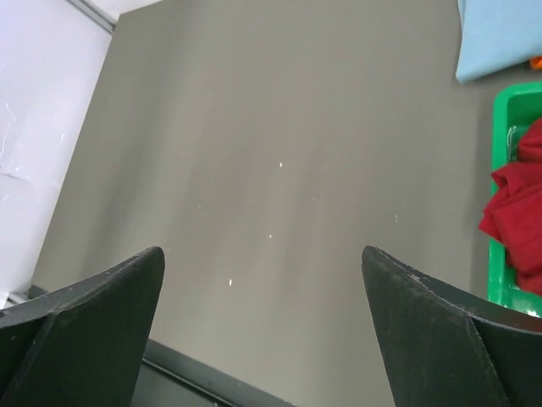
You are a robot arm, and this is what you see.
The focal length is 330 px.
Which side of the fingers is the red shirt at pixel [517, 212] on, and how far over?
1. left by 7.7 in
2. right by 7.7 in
2
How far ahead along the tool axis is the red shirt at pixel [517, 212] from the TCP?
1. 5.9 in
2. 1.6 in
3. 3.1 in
3
